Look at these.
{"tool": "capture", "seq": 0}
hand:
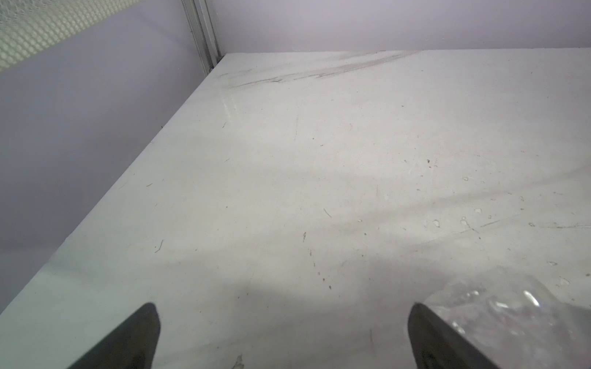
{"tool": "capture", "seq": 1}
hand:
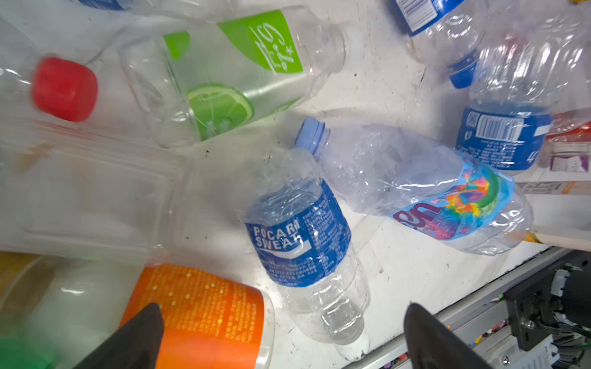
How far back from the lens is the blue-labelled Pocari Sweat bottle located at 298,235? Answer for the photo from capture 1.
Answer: 15.0 centimeters.
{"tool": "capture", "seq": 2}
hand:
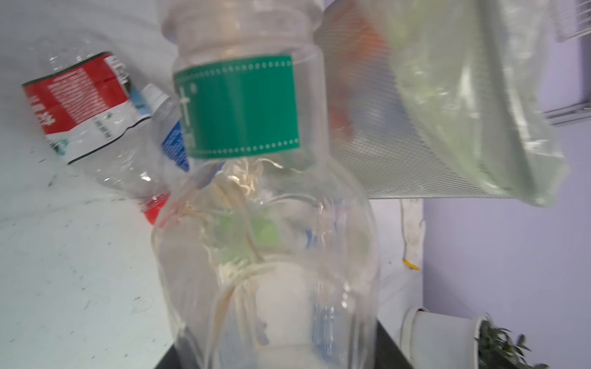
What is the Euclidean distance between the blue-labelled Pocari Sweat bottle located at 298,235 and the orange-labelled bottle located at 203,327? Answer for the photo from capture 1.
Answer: 7.1 centimeters.
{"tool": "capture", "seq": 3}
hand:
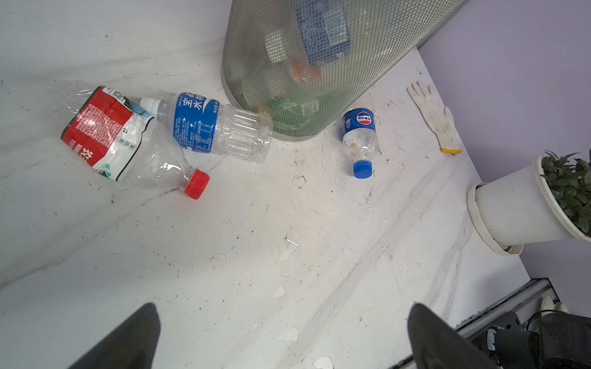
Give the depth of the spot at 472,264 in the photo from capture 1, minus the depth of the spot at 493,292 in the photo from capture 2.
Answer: -36.6 centimeters.
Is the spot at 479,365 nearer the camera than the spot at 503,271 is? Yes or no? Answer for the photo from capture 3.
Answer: Yes.
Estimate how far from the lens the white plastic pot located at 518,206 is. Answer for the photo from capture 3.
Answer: 50.8 centimeters.
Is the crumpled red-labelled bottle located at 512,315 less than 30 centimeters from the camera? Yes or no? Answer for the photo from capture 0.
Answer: Yes.
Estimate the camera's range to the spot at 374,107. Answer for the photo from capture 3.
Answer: 56.7 centimeters.
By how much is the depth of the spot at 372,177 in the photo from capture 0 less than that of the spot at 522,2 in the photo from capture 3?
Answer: 40.7 centimeters.
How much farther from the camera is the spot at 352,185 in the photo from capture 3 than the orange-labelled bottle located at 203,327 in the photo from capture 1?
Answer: 30.7 centimeters.
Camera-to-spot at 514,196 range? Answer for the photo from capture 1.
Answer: 18.8 centimeters.
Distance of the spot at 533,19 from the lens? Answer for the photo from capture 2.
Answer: 12.6 centimeters.
